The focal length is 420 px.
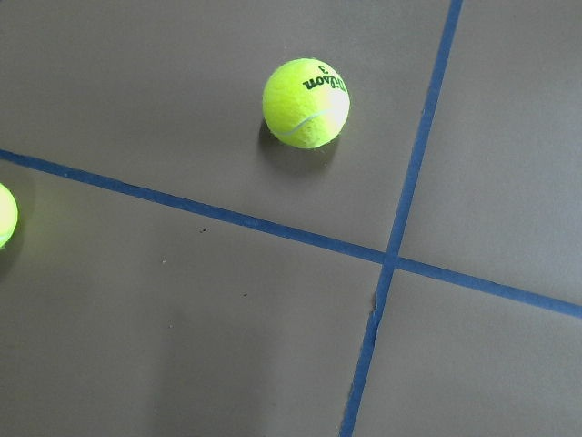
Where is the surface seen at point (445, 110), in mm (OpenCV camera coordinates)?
(132, -92, 364)

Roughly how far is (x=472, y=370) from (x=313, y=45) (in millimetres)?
308

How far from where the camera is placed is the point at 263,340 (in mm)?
350

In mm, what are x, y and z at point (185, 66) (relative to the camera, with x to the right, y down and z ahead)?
(-94, -134, 373)

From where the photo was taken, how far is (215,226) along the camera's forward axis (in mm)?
360

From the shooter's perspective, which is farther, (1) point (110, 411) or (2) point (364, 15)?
(2) point (364, 15)

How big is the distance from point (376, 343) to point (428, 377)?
0.163 ft

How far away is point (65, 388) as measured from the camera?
0.350 m

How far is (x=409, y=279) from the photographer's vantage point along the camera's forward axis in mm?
352

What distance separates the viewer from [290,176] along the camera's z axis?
362 mm

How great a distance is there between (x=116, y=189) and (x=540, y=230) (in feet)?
1.190

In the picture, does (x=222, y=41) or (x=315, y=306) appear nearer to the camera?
(x=315, y=306)

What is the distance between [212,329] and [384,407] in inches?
6.11

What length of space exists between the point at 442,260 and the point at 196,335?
8.47 inches

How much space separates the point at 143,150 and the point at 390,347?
26.9cm

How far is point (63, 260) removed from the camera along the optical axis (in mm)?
360

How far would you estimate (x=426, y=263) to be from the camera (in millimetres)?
353

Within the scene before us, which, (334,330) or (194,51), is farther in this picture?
(194,51)

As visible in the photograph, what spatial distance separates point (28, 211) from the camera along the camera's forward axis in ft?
1.195

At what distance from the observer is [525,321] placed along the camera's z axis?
0.347m

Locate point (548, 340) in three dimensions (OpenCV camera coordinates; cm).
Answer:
(21.2, 10.1, 34.6)
